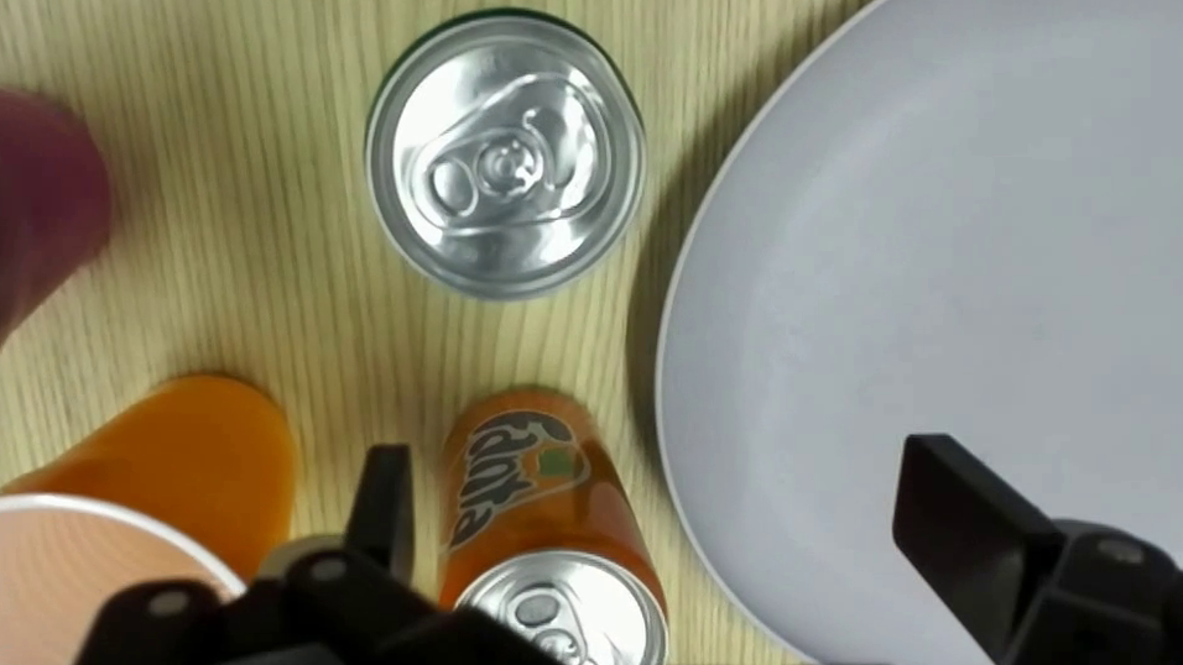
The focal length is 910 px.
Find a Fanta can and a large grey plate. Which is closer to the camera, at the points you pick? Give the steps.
Fanta can: pixel (546, 565), depth ≈ 19.9 cm
Large grey plate: pixel (975, 258), depth ≈ 28.9 cm
Depths: 19.9 < 28.9
Closer to the camera: Fanta can
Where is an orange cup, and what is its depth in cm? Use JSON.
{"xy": [188, 460], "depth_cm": 22.3}
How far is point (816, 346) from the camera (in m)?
0.298
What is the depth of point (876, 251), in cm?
28.8
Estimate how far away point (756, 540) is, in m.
0.318
